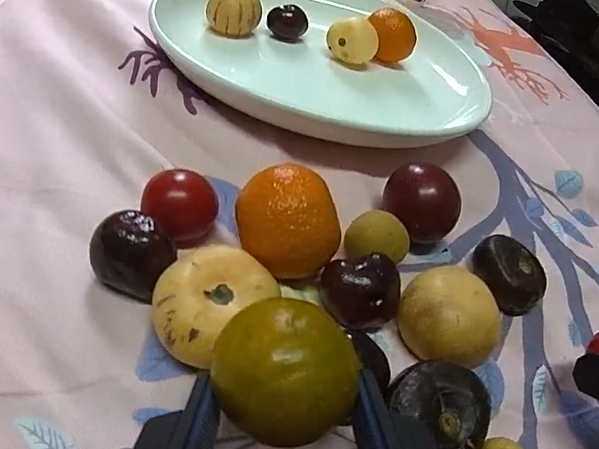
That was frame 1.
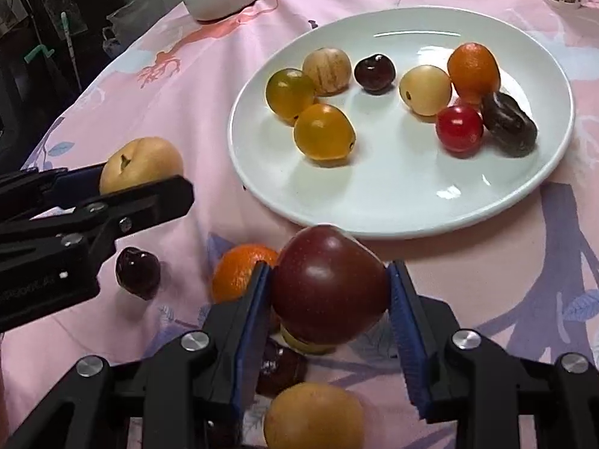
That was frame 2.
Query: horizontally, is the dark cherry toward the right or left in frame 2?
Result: left
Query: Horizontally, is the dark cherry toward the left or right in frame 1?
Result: left
